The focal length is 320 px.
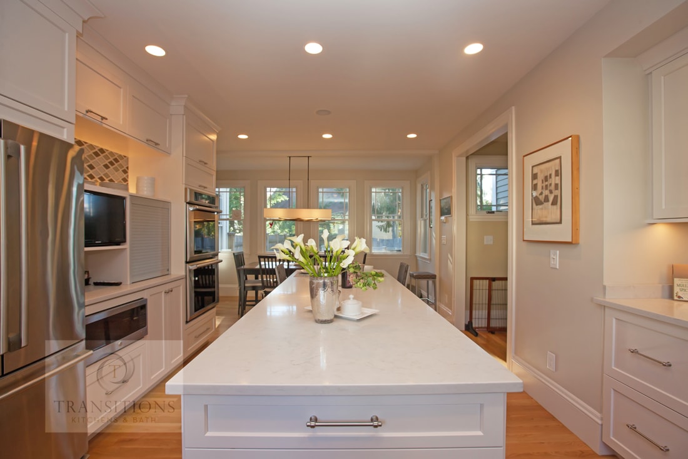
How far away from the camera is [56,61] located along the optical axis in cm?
161

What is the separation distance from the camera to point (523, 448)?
6.10 ft

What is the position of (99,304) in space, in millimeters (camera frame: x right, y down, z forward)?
(-1443, 442, 1879)

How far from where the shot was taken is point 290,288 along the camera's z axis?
2361mm

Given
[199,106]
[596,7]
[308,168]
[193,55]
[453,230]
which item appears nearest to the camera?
[596,7]

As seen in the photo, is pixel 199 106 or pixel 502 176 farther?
pixel 502 176

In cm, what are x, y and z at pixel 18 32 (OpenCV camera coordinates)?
(-146, -88, 143)

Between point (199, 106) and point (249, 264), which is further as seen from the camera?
point (249, 264)

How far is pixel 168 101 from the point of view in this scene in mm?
2949

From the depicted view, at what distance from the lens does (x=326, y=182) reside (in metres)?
6.57

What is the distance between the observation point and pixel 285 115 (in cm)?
338

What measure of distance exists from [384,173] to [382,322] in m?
5.44

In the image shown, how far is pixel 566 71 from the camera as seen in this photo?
6.75 ft

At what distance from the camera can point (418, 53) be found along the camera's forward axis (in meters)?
2.20

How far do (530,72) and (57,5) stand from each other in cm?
301

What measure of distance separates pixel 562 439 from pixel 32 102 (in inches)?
133

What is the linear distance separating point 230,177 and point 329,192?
2054mm

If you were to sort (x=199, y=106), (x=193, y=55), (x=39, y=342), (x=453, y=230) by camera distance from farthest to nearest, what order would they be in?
(x=453, y=230), (x=199, y=106), (x=193, y=55), (x=39, y=342)

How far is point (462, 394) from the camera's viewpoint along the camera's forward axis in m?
0.90

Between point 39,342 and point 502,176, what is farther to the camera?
point 502,176

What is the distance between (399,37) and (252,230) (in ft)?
16.8

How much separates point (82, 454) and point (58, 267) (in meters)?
1.04

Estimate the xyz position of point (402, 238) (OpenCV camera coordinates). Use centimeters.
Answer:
(122, 18, 663)
